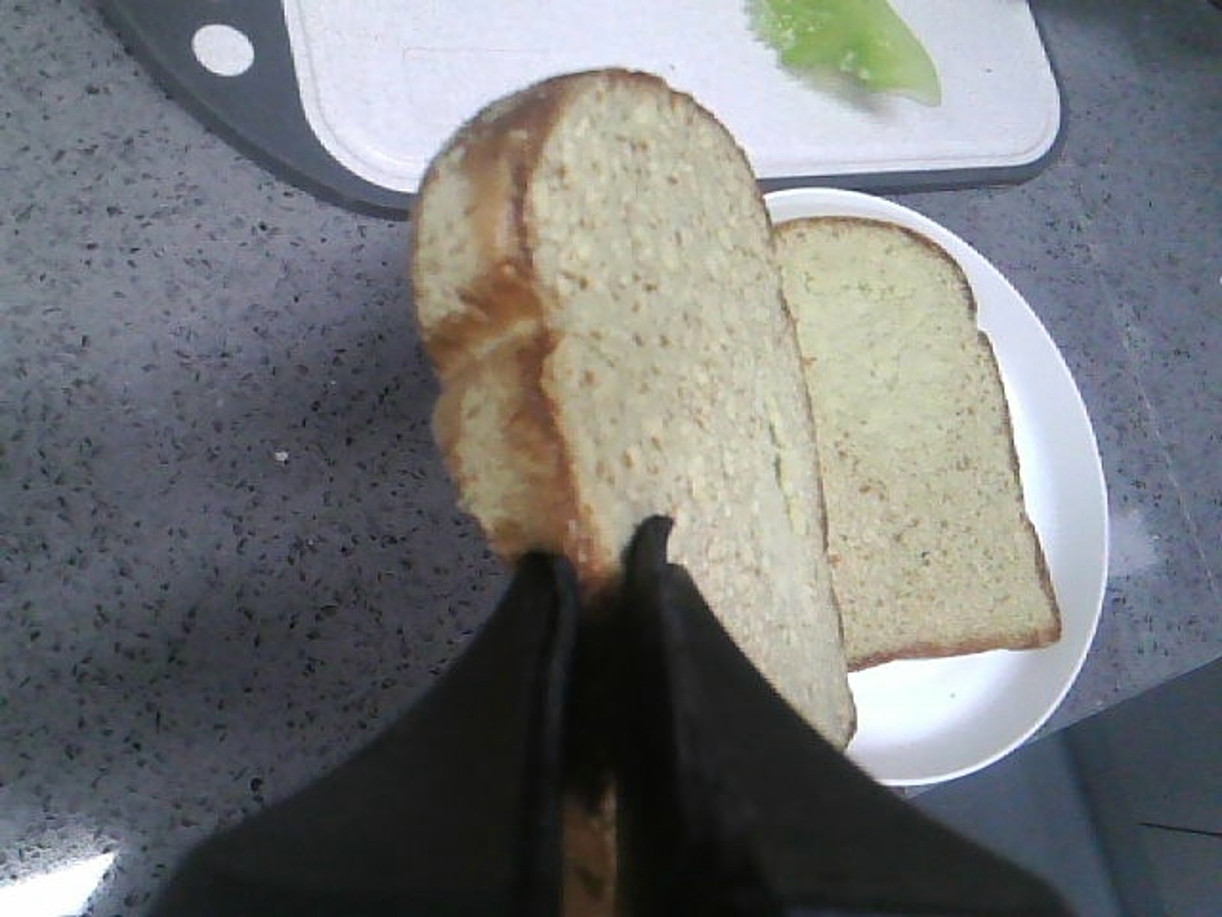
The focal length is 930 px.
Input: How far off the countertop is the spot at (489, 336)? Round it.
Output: About 14 cm
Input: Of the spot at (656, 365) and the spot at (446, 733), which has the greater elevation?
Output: The spot at (446, 733)
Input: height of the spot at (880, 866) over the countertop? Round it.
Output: About 20 cm
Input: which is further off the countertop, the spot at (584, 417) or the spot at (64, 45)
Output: The spot at (584, 417)
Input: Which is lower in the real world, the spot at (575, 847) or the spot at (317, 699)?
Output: The spot at (317, 699)
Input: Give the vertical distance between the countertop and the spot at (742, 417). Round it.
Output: About 12 cm
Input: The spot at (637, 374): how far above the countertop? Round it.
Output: About 14 cm
